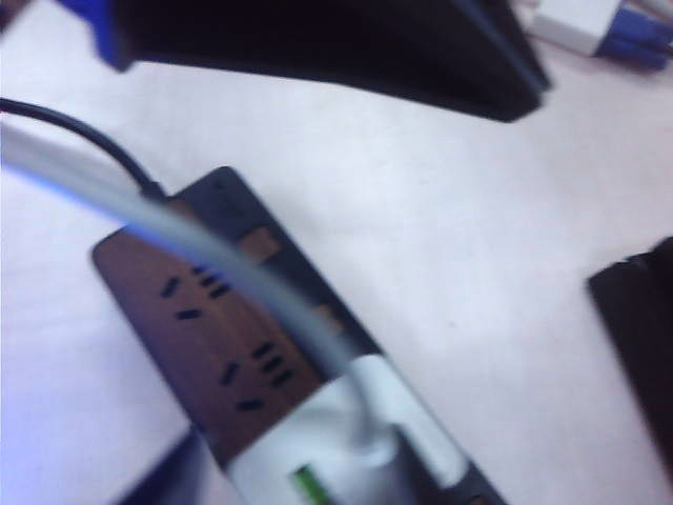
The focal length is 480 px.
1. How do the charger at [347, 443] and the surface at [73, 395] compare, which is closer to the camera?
the charger at [347, 443]
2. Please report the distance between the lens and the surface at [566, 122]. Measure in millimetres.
~249 mm
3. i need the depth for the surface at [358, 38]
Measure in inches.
~3.5 in
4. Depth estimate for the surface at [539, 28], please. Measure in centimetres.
~27.1 cm
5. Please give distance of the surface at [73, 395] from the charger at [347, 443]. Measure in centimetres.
~12.8 cm
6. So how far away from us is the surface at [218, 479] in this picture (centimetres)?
~19.3 cm
